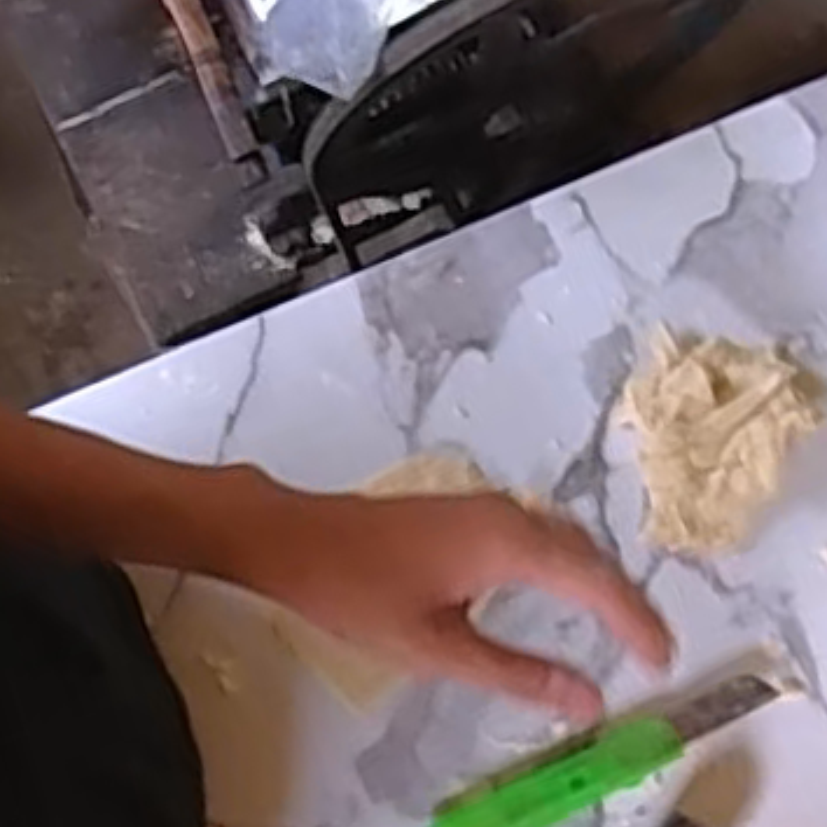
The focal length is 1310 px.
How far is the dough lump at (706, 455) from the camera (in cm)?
65.8
